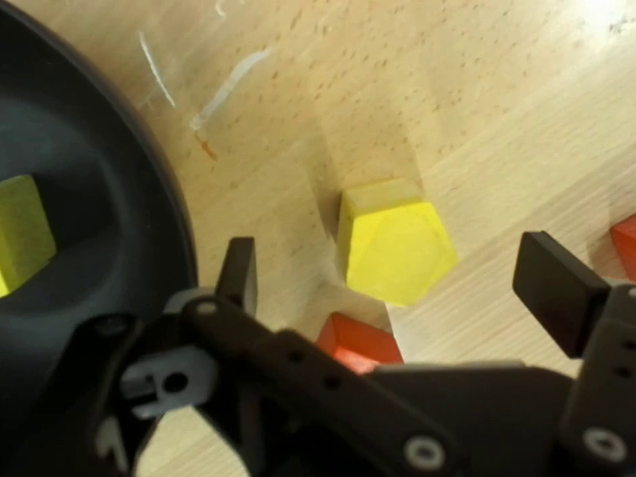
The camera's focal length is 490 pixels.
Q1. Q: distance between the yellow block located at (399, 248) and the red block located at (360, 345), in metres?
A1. roughly 0.054 metres

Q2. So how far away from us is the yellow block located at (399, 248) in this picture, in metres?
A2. roughly 0.188 metres

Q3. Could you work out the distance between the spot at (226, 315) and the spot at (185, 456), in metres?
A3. roughly 0.185 metres

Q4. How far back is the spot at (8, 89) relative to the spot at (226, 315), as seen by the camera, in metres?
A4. roughly 0.081 metres

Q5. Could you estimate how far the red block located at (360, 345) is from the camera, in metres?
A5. roughly 0.216 metres

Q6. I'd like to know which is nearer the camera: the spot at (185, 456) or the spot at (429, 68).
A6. the spot at (429, 68)

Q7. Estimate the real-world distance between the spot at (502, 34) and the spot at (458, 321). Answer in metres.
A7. roughly 0.129 metres

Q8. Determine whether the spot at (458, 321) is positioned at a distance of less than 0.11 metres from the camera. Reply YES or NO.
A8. NO

